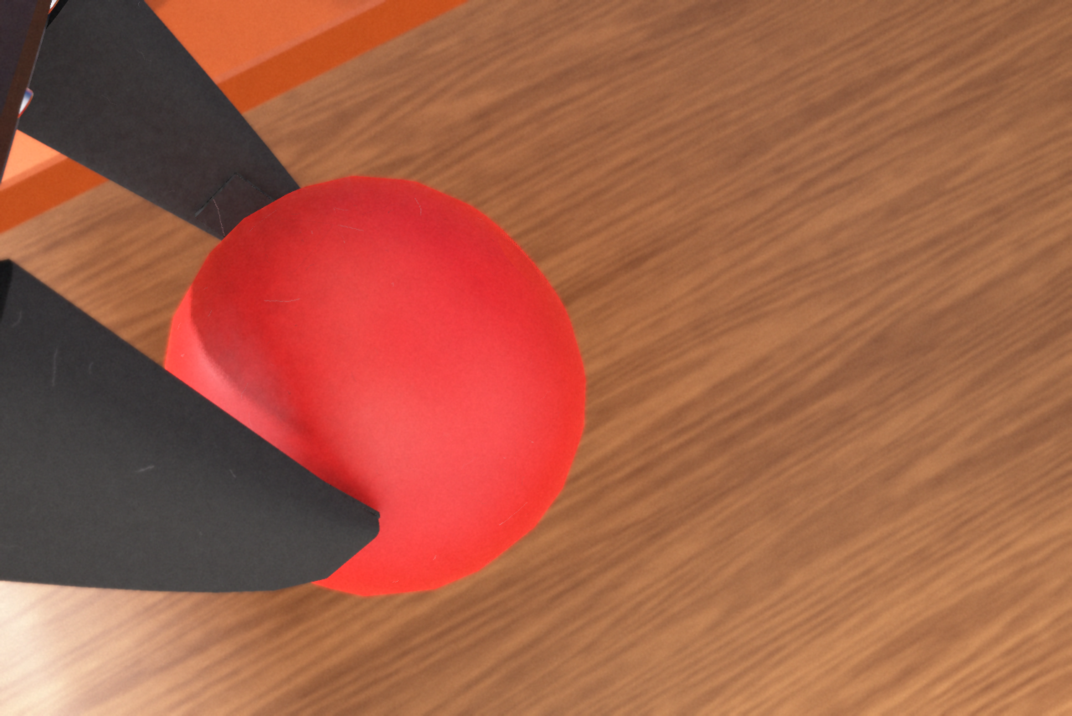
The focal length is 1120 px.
**Question:** hey which is further back, the spot at pixel [374, 380] or the spot at pixel [438, 95]
a) the spot at pixel [374, 380] b) the spot at pixel [438, 95]
**Answer:** b

**Question:** Need the camera-distance difference: the spot at pixel [867, 137] minus the spot at pixel [138, 69].
a) 969 mm b) 580 mm c) 208 mm d) 348 mm
**Answer:** a

**Question:** How far does the spot at pixel [658, 501] lie from the point of view of this shot?
a) 658 mm b) 1671 mm c) 2662 mm d) 1049 mm
**Answer:** d

**Question:** Please tell me the depth of the spot at pixel [690, 501] as seen from the camera.
a) 9269 mm b) 4482 mm c) 2167 mm d) 1048 mm
**Answer:** d

**Question:** How much distance separates the camera from the spot at pixel [469, 281]?
a) 175 mm b) 363 mm
**Answer:** a

**Question:** Between the spot at pixel [690, 501] and the spot at pixel [867, 137], how far is it?
a) 430 mm b) 664 mm
**Answer:** a

